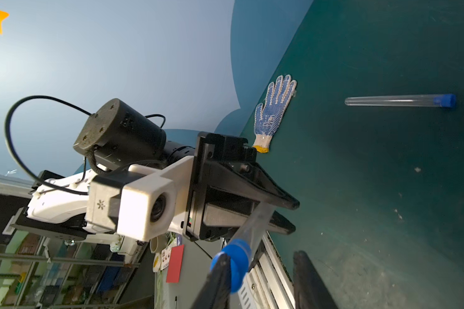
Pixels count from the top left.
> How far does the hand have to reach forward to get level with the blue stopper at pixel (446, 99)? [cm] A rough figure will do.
22 centimeters forward.
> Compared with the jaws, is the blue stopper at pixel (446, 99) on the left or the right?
Right for the blue stopper at pixel (446, 99).
